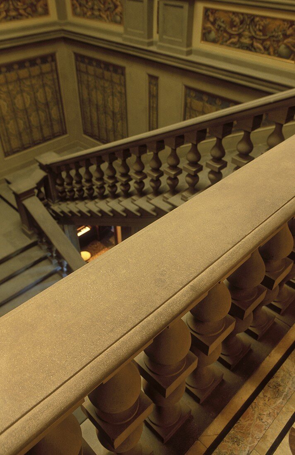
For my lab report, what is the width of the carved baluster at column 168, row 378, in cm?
Somewhere near 14.6 centimeters.
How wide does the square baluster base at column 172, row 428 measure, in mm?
That'd be about 156 millimeters.
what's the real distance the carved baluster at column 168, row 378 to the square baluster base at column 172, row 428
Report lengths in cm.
Looks like 36.9 centimeters.
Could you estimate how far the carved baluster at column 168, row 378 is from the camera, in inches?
Its depth is about 78.2 inches.
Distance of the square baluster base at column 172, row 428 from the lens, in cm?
Its depth is about 224.9 centimeters.
